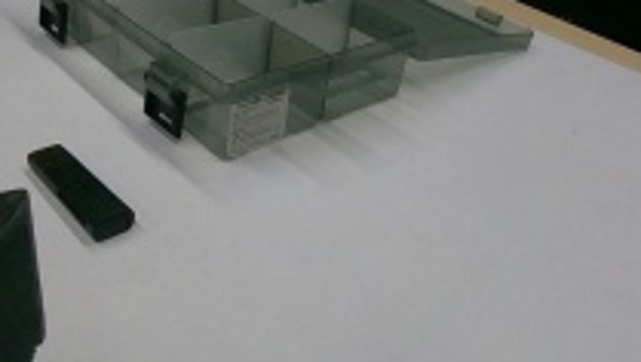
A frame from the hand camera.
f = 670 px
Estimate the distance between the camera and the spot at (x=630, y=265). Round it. 0.29m
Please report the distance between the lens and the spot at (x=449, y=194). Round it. 0.31m
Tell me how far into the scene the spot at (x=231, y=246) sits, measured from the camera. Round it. 0.26m
